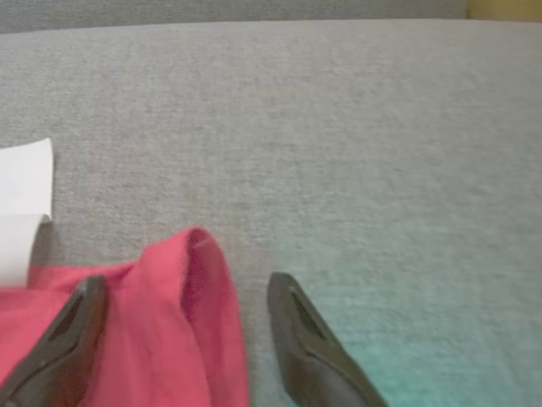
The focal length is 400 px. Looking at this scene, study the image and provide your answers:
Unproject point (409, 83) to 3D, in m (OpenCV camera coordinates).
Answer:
(0.052, -0.045, 0.177)

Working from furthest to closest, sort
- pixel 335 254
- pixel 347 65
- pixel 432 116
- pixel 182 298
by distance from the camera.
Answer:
pixel 347 65 → pixel 432 116 → pixel 335 254 → pixel 182 298

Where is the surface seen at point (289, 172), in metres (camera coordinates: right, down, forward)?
(0.005, -0.009, 0.133)

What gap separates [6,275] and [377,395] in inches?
3.44

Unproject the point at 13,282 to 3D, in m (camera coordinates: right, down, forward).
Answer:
(-0.064, 0.019, 0.089)

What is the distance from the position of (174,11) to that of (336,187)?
25.0 cm

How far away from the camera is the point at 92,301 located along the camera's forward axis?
0.282ft

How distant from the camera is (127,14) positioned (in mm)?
310

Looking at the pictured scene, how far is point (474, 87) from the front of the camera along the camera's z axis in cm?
18.0

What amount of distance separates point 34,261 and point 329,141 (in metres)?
0.10

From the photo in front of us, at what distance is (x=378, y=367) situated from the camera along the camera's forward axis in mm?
95

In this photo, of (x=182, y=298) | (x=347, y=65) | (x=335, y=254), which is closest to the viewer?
(x=182, y=298)

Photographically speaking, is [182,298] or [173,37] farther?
[173,37]

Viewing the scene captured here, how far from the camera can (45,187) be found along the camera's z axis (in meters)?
0.12

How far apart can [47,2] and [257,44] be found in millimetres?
215

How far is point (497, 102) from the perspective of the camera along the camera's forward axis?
174 millimetres

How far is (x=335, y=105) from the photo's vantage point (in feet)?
0.53

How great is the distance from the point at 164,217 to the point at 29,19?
28.6 centimetres

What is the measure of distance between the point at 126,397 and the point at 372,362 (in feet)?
0.18

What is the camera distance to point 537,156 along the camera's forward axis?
15.4 centimetres

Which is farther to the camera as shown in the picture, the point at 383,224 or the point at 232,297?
the point at 383,224

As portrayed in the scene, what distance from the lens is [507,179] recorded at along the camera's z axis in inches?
5.63

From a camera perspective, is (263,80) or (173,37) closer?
(263,80)
